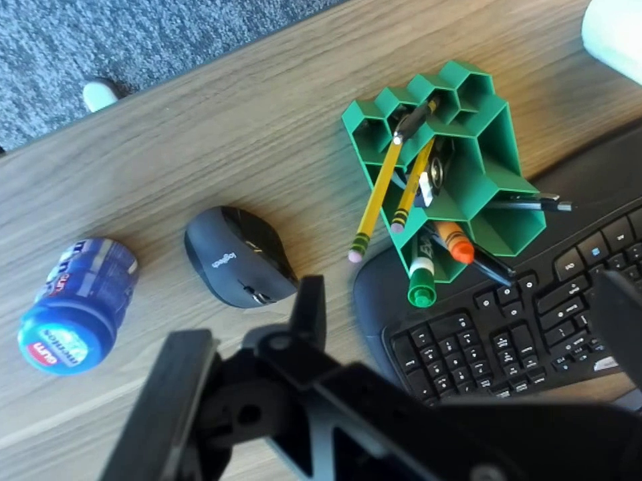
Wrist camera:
- length estimate for the blue gum bottle: 0.105 meters
- camera range to the white paper cup: 0.304 meters
- nearest pick (the blue gum bottle, the black keyboard): the blue gum bottle
